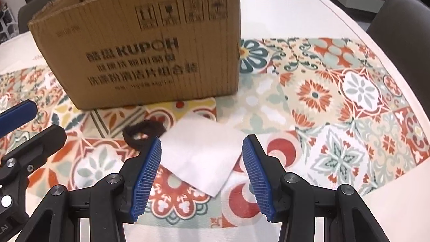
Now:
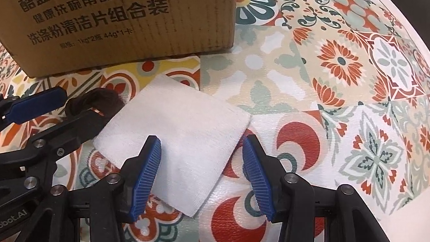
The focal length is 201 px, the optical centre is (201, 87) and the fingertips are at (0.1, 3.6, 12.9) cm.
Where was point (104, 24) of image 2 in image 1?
[153, 77]
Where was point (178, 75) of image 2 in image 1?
[202, 111]
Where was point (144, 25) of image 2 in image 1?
[181, 78]
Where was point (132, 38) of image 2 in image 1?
[171, 86]
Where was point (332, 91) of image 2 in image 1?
[306, 117]
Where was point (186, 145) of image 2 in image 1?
[206, 156]
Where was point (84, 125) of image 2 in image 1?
[143, 147]
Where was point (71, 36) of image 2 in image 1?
[126, 82]
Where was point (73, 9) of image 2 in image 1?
[132, 65]
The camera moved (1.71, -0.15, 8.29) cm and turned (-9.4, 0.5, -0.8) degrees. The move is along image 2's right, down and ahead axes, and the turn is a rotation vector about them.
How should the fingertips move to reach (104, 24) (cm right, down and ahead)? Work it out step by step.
Same point in image 1: (153, 77)
Lens distortion: too large to triangulate
Depth ≈ 13.2 cm
Right of the camera ≈ -7.3 cm
Down from the camera ≈ -4.6 cm
Offset = (right, down, depth) − fingertips = (-7.3, -4.6, 13.2) − (0.1, 3.6, 12.9) = (-7.4, -8.2, 0.3) cm
Between the fingers? no
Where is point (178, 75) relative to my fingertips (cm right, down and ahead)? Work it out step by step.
Same point in image 1: (202, 111)
Lens distortion: small
Without the rotation = (202, 111) rotated by (9.4, -0.5, 0.8) degrees = (200, 78)
Disparity in x = 200 − 178 = 22 px
Pixels from centre = 200 − 201 = -1 px
Depth = (focal length × move right − pixels from centre × move ahead) / disparity = (201 × 1.71 − (-1) × 8.29) / 22 = (343.71 − (-8.29)) / 22 = 352 / 22 = 16.0 cm
Right of the camera = (x − centre x) × depth / focal length = (178 − 201) × 16.0 / 201 = -1.8 cm
Down from the camera = (y − centre y) × depth / focal length = (75 − 87) × 16.0 / 201 = -1.0 cm
Offset = (right, down, depth) − fingertips = (-1.8, -1.0, 16.0) − (0.1, 3.6, 12.9) = (-1.9, -4.6, 3.1) cm
Between the fingers? no
